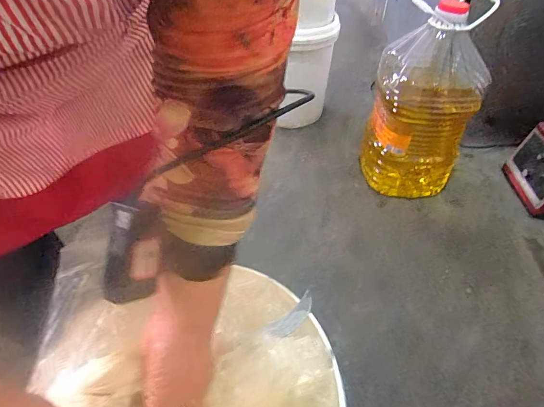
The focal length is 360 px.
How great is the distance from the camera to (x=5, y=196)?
488 millimetres

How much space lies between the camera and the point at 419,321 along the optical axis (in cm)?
82.4

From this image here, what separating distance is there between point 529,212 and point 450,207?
0.23m

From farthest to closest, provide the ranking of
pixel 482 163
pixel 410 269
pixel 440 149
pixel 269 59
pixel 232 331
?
pixel 482 163 → pixel 440 149 → pixel 410 269 → pixel 232 331 → pixel 269 59

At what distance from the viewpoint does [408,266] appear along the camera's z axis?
36.90 inches

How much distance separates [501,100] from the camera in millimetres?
1147

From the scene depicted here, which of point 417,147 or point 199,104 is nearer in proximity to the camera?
point 199,104

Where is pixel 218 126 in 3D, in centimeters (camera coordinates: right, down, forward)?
(-3.8, -5.5, 25.5)

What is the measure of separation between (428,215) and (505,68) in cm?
57.0

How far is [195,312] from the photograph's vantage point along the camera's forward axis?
1.021ft

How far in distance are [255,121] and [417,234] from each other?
0.87 m

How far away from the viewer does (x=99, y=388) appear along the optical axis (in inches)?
12.22

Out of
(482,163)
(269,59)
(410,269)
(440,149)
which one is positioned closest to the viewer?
(269,59)

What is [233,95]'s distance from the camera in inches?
9.75

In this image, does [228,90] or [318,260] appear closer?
[228,90]

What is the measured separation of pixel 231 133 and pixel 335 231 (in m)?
0.74

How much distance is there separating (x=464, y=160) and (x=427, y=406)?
32.48 inches

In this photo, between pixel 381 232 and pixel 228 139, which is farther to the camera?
pixel 381 232

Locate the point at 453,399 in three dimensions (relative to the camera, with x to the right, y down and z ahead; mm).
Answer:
(349, 371, 712)

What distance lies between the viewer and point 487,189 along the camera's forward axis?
1187 millimetres

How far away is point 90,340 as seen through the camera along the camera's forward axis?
1.221ft

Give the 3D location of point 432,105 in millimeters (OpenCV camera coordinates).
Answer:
(487, -300, 1044)

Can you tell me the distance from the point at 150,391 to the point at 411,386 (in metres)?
0.60
